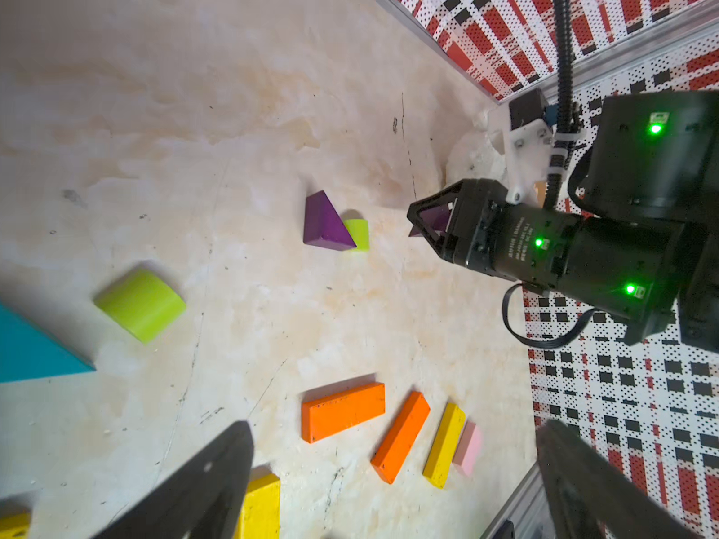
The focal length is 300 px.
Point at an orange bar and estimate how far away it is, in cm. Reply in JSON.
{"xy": [331, 414], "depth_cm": 27.4}
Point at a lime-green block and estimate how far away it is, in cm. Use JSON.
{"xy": [139, 302], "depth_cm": 18.1}
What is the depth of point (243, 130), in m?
0.251
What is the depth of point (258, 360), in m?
0.244
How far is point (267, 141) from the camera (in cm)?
26.6
